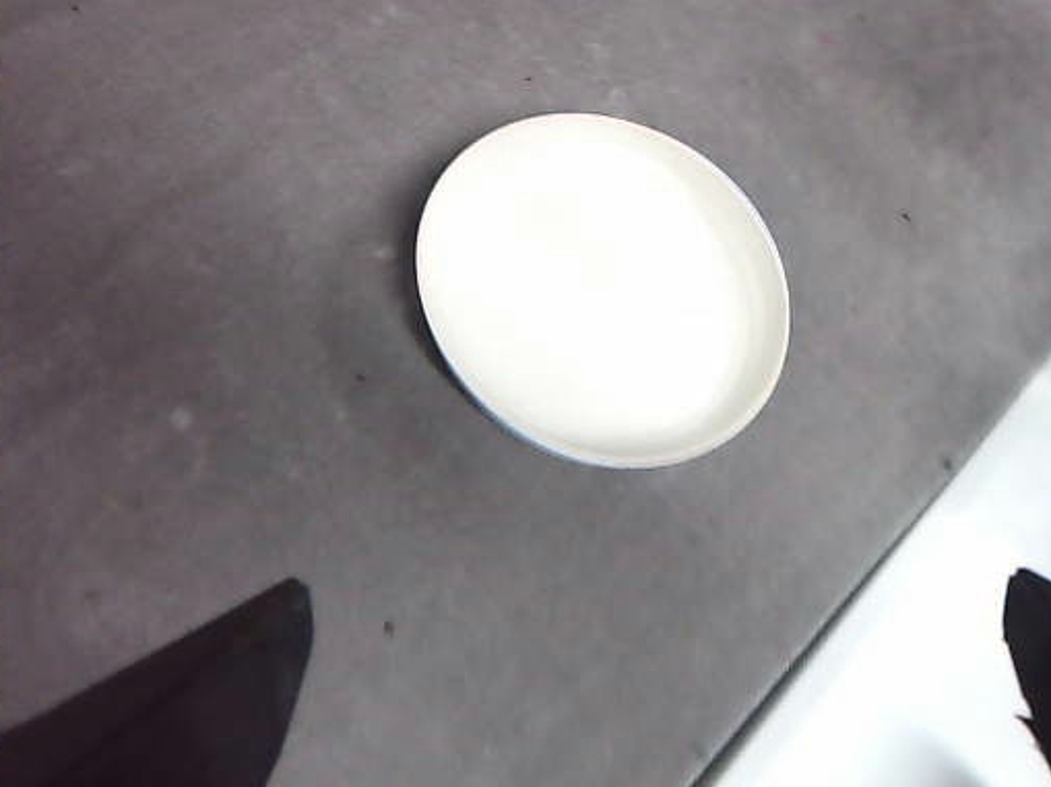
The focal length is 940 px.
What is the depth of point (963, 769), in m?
0.49
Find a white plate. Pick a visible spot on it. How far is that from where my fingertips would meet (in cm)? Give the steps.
Where the fingertips would meet: pixel (669, 600), depth ~ 12.3 cm
White plate: pixel (601, 286), depth ~ 51.1 cm
Ahead = object depth - fingertip depth = 51.1 - 12.3 = 38.8 cm
Right of the fingertips ~ -3.4 cm
Down from the fingertips ~ -7.8 cm
Straight-line distance = sqrt(ahead**2 + right**2 + down**2) = sqrt(38.8**2 + (-3.4)**2 + (-7.8)**2) = 39.7 cm
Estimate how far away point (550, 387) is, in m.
0.48
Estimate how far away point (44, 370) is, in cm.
42.4
